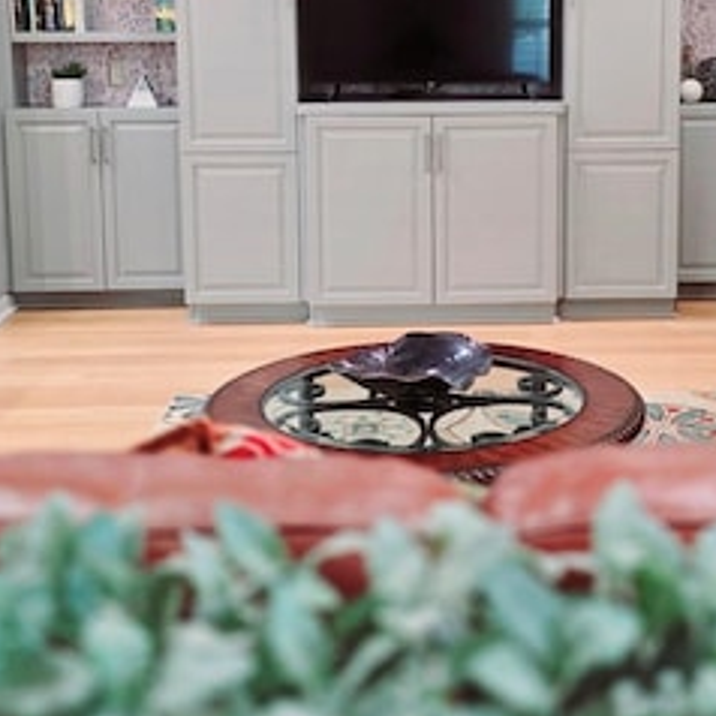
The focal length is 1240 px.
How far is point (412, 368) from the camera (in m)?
2.773
